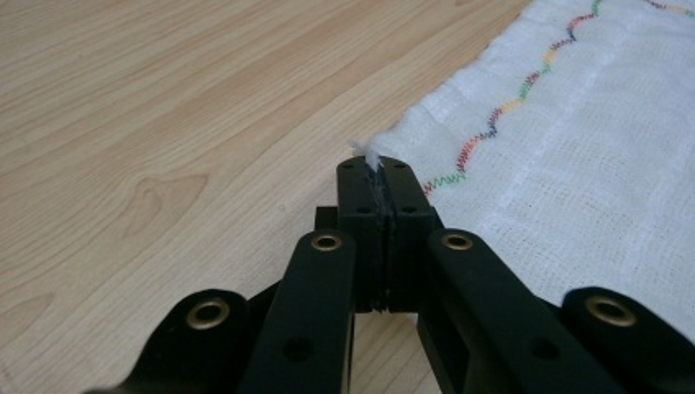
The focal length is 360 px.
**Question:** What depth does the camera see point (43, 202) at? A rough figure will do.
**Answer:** 14 centimeters

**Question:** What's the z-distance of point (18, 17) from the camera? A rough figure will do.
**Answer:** 19 centimeters

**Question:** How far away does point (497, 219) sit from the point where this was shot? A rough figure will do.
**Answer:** 14 centimeters

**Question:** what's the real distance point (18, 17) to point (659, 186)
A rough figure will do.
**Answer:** 33 centimeters

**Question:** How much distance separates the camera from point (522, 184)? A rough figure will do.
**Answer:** 15 centimeters

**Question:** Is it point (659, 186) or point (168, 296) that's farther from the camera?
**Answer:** point (659, 186)

